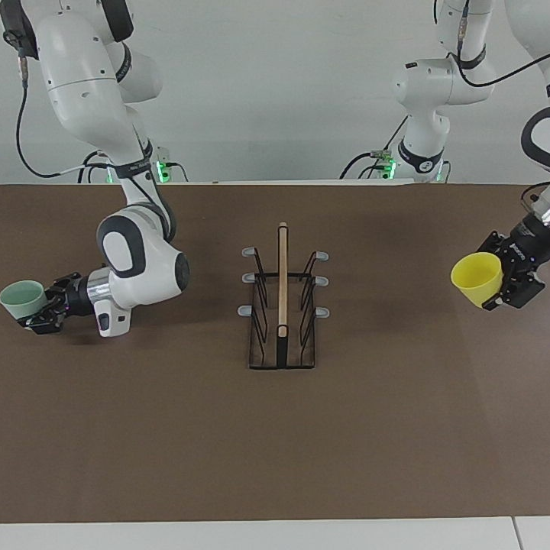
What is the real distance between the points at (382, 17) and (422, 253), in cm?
87.5
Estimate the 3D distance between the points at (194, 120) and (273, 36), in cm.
44.3
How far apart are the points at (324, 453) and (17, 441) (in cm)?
55.7
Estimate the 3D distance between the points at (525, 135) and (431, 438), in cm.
54.8
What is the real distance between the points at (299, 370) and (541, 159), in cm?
56.3
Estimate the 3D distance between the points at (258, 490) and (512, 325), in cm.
63.2
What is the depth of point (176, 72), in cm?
163.4
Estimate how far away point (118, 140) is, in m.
0.809
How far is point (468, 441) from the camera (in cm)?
86.5
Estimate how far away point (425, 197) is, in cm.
122.3
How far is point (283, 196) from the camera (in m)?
1.225
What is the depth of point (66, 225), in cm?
115.2
